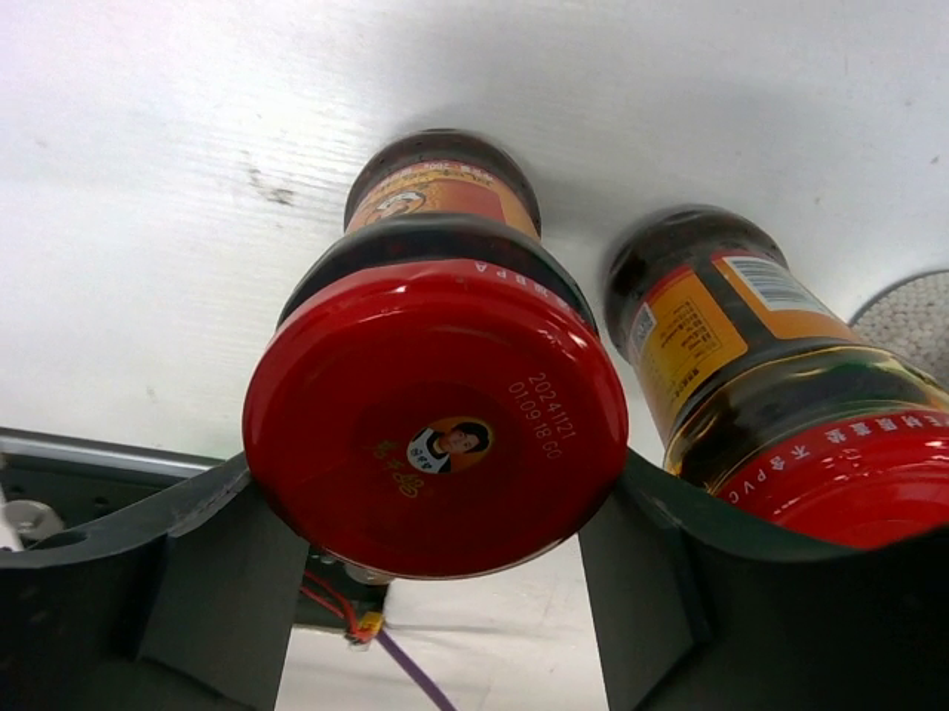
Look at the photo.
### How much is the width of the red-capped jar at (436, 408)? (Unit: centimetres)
6.6 centimeters.

